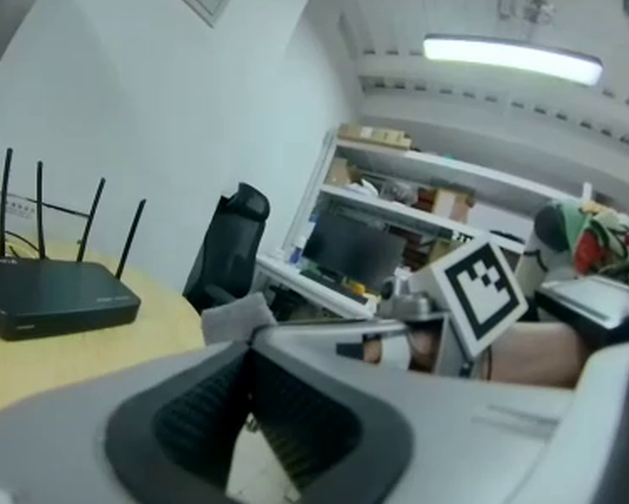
[request] If you stretched a string from the point at (397,262) straight to the point at (261,352), how long would it be (centimetres)? Tell me briefly.
[reply] Taking depth into account, the point at (397,262) and the point at (261,352) are 162cm apart.
[request] Is the point at (223,225) at a shallower depth than the point at (397,262)?
[reply] yes
[request] How far is the point at (261,352) from where the picture was taken (centimetres)? Tell me briefly.
[reply] Along the camera's viewing axis, the point at (261,352) is 10cm out.
